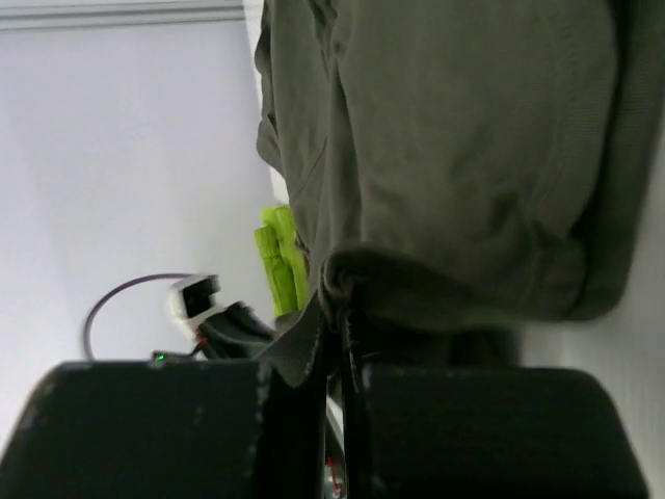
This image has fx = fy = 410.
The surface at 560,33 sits 11cm from the camera.
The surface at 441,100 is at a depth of 16cm.
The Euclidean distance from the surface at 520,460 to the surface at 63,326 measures 96cm.
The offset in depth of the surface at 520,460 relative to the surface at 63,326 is -77cm.
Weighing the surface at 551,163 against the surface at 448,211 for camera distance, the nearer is the surface at 551,163.
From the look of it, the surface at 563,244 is 13cm from the camera.
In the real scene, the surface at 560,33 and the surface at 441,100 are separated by 5cm, point to point.
